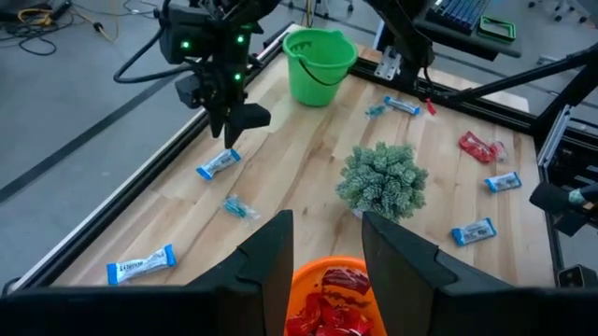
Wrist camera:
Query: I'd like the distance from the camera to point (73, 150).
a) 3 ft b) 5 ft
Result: b
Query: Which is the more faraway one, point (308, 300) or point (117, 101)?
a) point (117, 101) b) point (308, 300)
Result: a
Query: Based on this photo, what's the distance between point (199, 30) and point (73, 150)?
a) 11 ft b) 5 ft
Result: b
